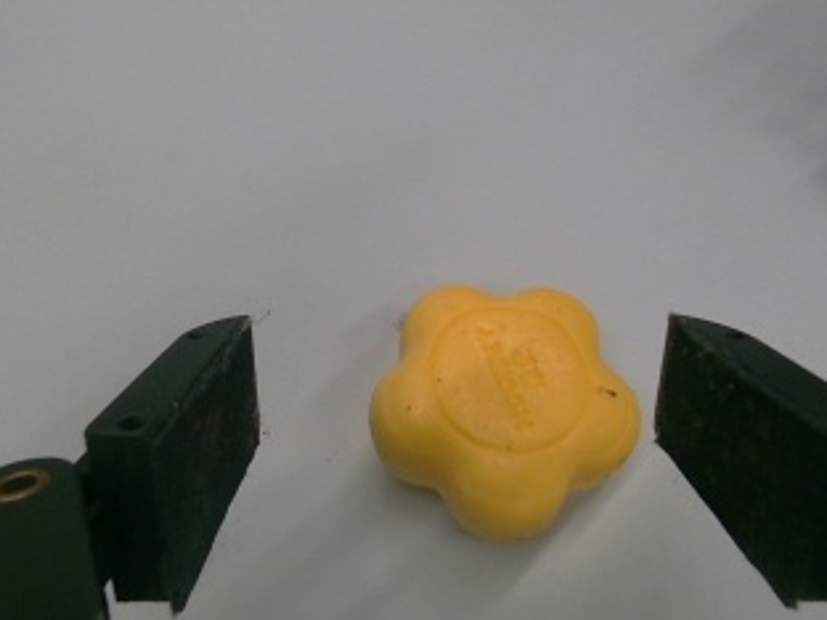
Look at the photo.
grip width for the yellow flower-shaped soap bar seen at x=504, y=414	5.9 cm
depth of the yellow flower-shaped soap bar seen at x=504, y=414	13.1 cm
